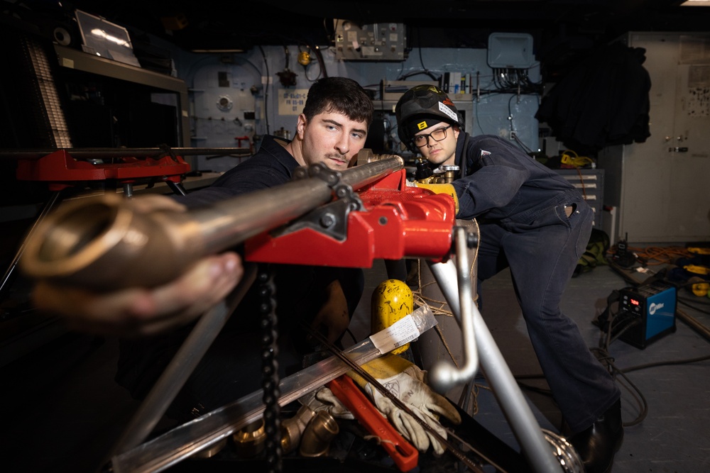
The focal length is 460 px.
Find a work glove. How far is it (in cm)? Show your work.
Position in the image: (411, 397)
Edge pixels: (373, 360), (442, 452)
Size in pixels = sqrt((442 - 373)**2 + (452 - 360)**2) = 115 px
Actual size ~ 29.4 cm
Depth = focal length * actual size / size in pixels = 460 * 29.4 / 115 = 117.6 cm
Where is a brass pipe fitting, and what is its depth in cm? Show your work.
Position in the image: (170, 235)
Edge pixels: (23, 266), (403, 167)
Size in pixels = sqrt((403 - 23)**2 + (266 - 167)**2) = 393 px
Actual size ~ 44.7 cm
Depth = focal length * actual size / size in pixels = 460 * 44.7 / 393 = 52.3 cm
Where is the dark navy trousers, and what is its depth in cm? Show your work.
Position in the image: (541, 296)
Edge pixels: (526, 215), (588, 426)
Size in pixels = sqrt((588 - 526)**2 + (426 - 215)**2) = 220 px
Actual size ~ 73.3 cm
Depth = focal length * actual size / size in pixels = 460 * 73.3 / 220 = 153.3 cm
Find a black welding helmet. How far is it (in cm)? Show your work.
Position in the image: (423, 111)
Edge pixels: (397, 125), (450, 98)
Size in pixels = sqrt((450 - 397)**2 + (125 - 98)**2) = 59 px
Actual size ~ 22.8 cm
Depth = focal length * actual size / size in pixels = 460 * 22.8 / 59 = 177.8 cm
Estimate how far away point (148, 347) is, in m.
1.14
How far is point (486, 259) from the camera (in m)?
1.91
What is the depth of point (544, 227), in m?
1.65
